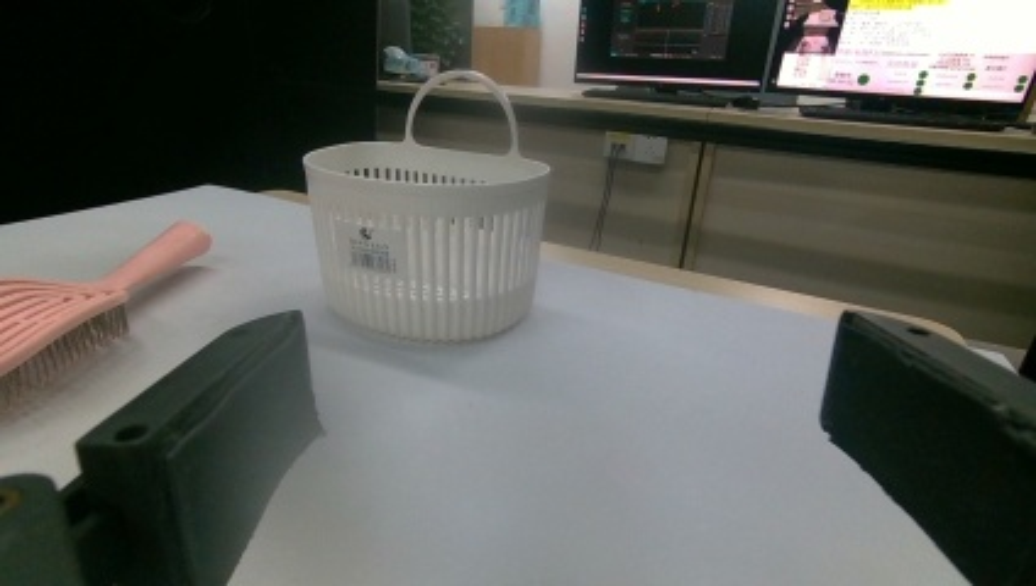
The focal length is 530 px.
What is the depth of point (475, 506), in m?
0.212
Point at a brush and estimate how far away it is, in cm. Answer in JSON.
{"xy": [62, 318], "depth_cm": 27.3}
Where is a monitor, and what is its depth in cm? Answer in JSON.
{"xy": [660, 45], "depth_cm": 166.6}
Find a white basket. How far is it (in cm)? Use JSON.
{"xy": [426, 213], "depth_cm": 28.8}
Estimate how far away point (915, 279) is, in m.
1.324
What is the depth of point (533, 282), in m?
0.356
